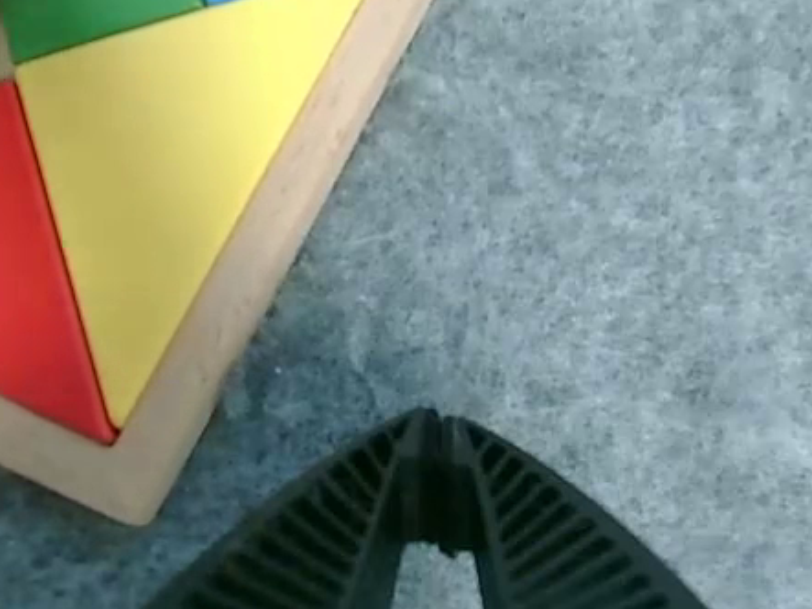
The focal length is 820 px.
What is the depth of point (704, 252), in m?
0.153
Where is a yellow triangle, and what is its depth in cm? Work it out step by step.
Location: (162, 121)
Edges: (21, 67), (249, 195)
Size in the image = sqrt((249 - 21)^2 + (195 - 67)^2) = 261 px
Physical size: about 4.7 cm
Depth = focal length * physical size / size in the image = 820 * 4.7 / 261 = 14.8 cm
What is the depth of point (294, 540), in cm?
9.7
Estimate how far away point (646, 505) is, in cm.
14.1
